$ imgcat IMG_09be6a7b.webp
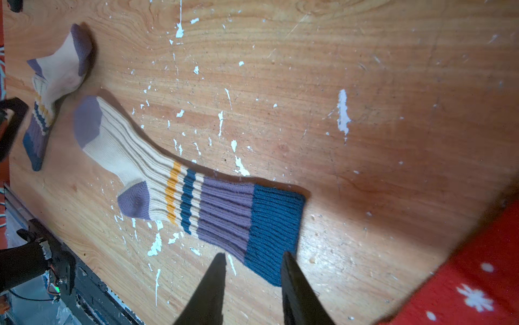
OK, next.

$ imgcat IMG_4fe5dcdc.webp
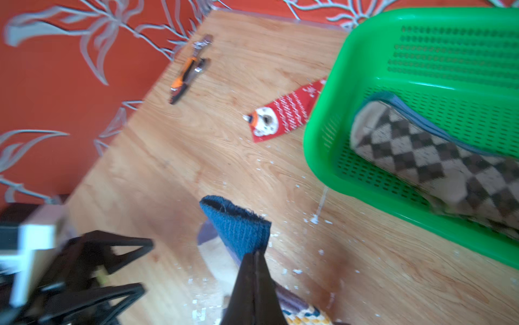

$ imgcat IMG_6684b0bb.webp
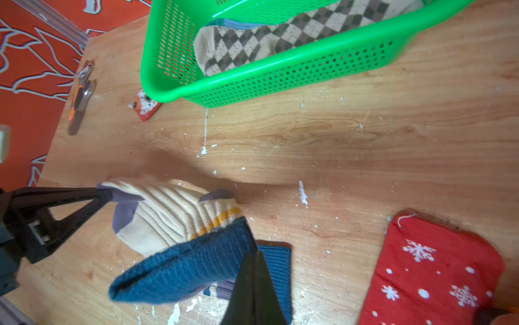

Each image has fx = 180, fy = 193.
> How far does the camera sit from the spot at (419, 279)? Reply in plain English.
The range from the camera to the spot at (419, 279) is 16.6 cm.
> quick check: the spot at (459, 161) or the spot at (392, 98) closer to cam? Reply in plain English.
In the comparison between the spot at (459, 161) and the spot at (392, 98), the closer to the camera is the spot at (459, 161).
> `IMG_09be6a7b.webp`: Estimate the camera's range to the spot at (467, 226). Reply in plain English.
Seen from the camera, the spot at (467, 226) lies at a depth of 10.1 cm.
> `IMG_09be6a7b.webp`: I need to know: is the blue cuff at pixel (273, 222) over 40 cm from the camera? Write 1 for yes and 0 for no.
0
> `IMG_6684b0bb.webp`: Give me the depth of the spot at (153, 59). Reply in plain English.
Along the camera's viewing axis, the spot at (153, 59) is 27.2 cm out.
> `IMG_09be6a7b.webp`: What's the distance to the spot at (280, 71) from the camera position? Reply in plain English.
Along the camera's viewing axis, the spot at (280, 71) is 14.2 cm out.
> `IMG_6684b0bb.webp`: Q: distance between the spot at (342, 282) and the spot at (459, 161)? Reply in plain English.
The spot at (342, 282) and the spot at (459, 161) are 16.3 cm apart.
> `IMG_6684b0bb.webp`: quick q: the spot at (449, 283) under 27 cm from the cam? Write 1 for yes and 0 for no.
1
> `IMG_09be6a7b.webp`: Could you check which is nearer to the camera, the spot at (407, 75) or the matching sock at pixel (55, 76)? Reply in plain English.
Weighing the spot at (407, 75) against the matching sock at pixel (55, 76) for camera distance, the nearer is the spot at (407, 75).
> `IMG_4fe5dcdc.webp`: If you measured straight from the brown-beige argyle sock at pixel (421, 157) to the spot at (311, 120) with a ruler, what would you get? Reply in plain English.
The direct distance between the brown-beige argyle sock at pixel (421, 157) and the spot at (311, 120) works out to 15.8 cm.
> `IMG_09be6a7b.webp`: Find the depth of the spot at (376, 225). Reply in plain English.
The spot at (376, 225) has a depth from the camera of 12.0 cm.
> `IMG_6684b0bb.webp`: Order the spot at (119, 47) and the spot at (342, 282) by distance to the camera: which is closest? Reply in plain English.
Of the spot at (119, 47) and the spot at (342, 282), the shallower in depth is the spot at (342, 282).
